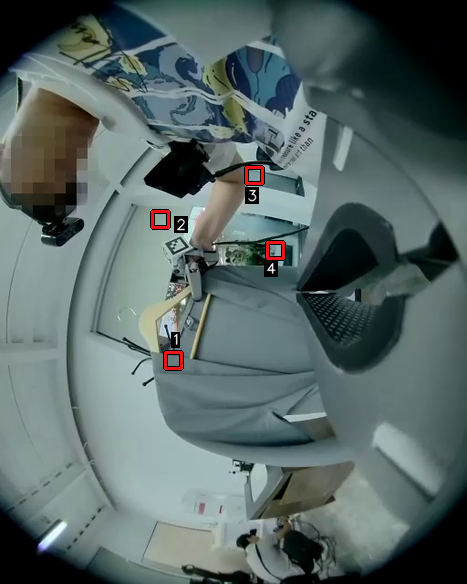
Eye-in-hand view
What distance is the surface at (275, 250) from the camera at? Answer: In this image, the depth of the surface at (275, 250) is roughly 4.8 ft.
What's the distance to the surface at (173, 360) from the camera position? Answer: From the lens, the surface at (173, 360) is about 0.9 ft away.
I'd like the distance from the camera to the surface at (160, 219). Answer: The camera sees the surface at (160, 219) at a depth of 4.2 ft.
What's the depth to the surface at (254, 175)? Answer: The depth of the surface at (254, 175) is 5.4 ft.
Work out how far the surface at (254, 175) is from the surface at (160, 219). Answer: Between the surface at (254, 175) and the surface at (160, 219), the distance is 4.8 ft.
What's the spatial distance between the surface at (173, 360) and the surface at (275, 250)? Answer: Straight-line distance, the surface at (173, 360) to the surface at (275, 250): 4.8 ft.
